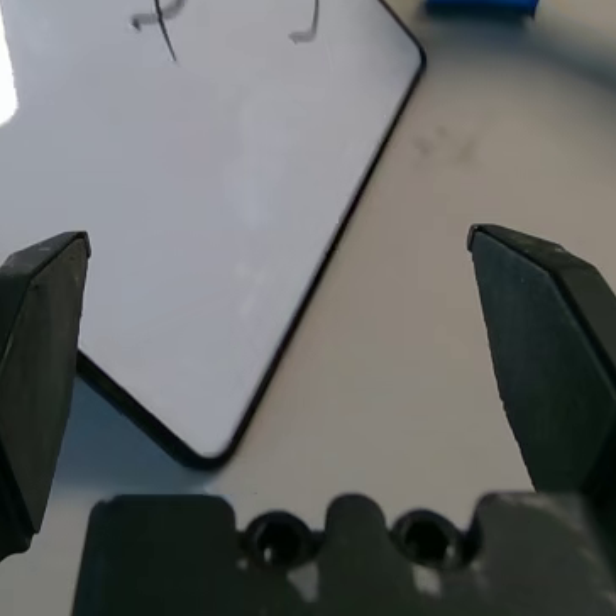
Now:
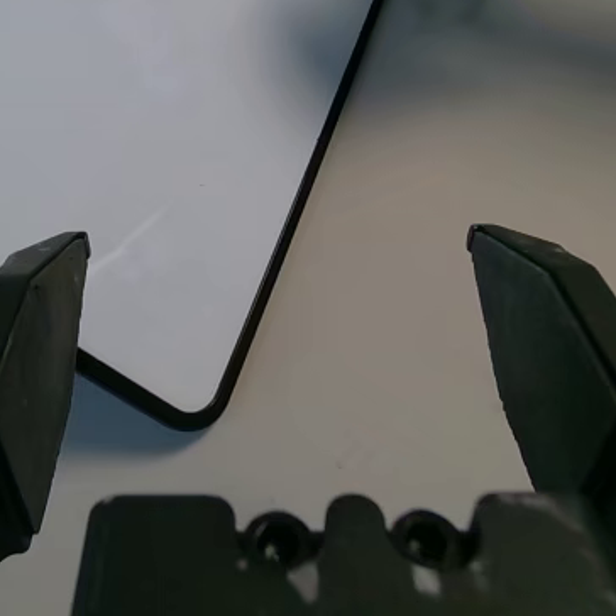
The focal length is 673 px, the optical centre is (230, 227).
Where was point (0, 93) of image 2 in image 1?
[75, 181]
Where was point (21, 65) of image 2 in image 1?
[92, 162]
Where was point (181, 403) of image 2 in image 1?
[197, 444]
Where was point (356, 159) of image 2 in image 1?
[357, 265]
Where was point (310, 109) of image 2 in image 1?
[320, 221]
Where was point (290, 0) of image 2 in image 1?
[307, 135]
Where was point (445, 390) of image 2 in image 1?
[425, 457]
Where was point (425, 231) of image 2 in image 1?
[414, 325]
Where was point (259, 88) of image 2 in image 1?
[277, 200]
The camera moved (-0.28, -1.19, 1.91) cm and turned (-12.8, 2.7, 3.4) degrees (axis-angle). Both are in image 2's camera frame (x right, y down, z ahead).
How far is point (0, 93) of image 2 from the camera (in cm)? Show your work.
Same point in image 1: (75, 181)
Lens distortion: small
With the camera's turn undone = (75, 181) rotated by (12.8, -2.7, -3.4) degrees = (27, 34)
Shift in y = 34 - 93 = -59 px
Pixels from centre = 34 - 227 = -193 px
Depth = (focal length · move down - pixels from centre · move ahead) / shift = (673 · (-1.19) - (-193) · 1.91) / (-59) = (-800.87 - (-368.63)) / (-59) = -432.24 / (-59) = 7.3 cm
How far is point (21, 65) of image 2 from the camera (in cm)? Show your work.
Same point in image 1: (92, 162)
Lens distortion: small
With the camera's turn undone = (92, 162) rotated by (12.8, -2.7, -3.4) degrees = (43, 13)
Shift in y = 13 - 65 = -52 px
Pixels from centre = 13 - 227 = -214 px
Depth = (focal length · move down - pixels from centre · move ahead) / shift = (673 · (-1.19) - (-214) · 1.91) / (-52) = (-800.87 - (-408.74)) / (-52) = -392.13 / (-52) = 7.5 cm
